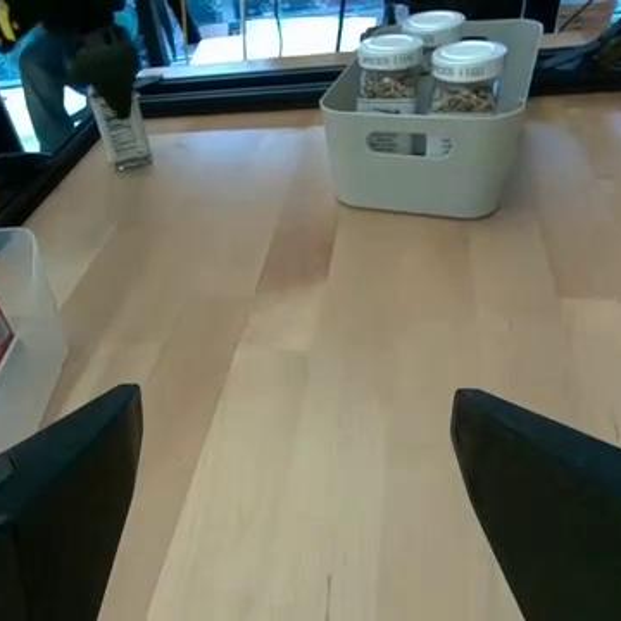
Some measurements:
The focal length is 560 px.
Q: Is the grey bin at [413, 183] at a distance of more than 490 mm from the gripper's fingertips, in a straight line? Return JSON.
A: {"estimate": false}
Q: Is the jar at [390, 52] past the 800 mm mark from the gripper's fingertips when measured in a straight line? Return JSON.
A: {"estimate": false}
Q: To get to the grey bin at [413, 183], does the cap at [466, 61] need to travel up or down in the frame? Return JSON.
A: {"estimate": "down"}
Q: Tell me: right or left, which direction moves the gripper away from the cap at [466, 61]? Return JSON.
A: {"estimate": "left"}
